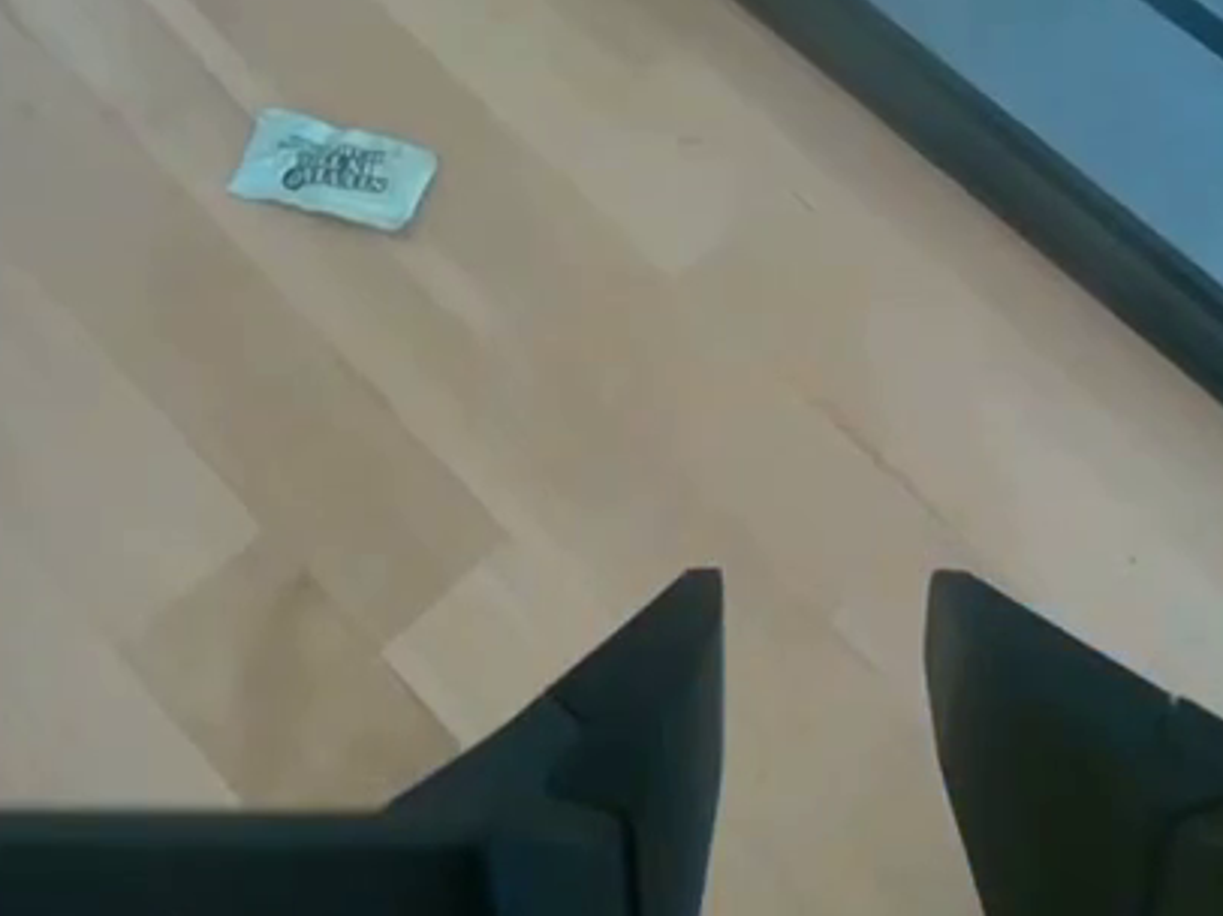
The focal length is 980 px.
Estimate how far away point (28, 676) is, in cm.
25.1
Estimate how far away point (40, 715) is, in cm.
24.7
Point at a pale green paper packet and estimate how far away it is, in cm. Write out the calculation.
Position in the image: (347, 173)
Endpoints: (247, 150), (423, 194)
Apparent size = sqrt((423 - 247)**2 + (194 - 150)**2) = 181 px
Actual size ~ 5.9 cm
Distance from the camera = focal length * actual size / apparent size = 980 * 5.9 / 181 = 31.9 cm
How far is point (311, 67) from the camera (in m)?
0.33
